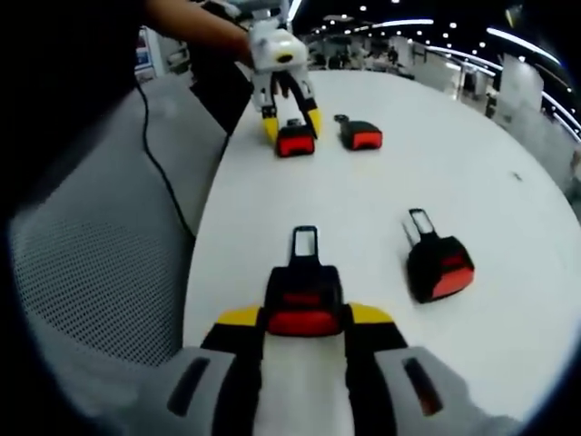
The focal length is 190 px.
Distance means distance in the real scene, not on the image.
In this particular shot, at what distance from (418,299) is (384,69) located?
5.604 metres

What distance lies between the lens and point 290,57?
19.4 centimetres

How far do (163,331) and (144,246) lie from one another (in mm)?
76

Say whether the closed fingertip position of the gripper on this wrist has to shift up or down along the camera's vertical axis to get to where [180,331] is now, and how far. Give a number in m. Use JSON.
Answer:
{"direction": "down", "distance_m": 0.034}

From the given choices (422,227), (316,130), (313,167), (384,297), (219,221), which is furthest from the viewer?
(316,130)

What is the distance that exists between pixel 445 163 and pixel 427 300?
242 mm

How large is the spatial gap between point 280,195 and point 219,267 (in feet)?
0.328

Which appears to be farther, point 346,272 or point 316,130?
point 316,130

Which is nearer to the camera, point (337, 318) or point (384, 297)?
point (337, 318)

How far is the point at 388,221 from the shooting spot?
0.559 feet

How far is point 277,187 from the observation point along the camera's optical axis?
0.715 feet

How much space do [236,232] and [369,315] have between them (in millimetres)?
140

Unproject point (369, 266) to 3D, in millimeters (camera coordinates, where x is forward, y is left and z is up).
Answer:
(144, -59, -35)

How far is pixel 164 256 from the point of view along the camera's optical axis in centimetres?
14.9

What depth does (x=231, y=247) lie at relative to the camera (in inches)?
6.66

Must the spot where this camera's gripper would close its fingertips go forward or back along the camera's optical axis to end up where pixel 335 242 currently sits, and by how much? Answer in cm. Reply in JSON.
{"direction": "forward", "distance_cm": 3.7}

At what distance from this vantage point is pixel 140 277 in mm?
114

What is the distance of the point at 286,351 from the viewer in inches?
4.28

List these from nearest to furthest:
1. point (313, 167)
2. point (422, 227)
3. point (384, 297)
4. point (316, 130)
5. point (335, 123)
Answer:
point (384, 297) < point (422, 227) < point (313, 167) < point (316, 130) < point (335, 123)

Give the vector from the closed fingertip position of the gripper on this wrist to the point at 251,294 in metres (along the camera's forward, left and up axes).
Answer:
(0.013, 0.039, 0.006)

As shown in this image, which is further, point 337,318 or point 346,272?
point 346,272

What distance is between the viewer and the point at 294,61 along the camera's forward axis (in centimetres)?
20.4

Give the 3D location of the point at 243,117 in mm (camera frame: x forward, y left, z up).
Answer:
(428, 136, 270)

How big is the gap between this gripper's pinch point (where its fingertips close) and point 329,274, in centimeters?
3.2

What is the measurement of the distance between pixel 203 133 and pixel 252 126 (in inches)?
4.60

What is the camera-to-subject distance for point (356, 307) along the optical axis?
3.89 inches

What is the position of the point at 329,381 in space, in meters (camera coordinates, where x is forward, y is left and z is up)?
(0.091, -0.021, -0.103)
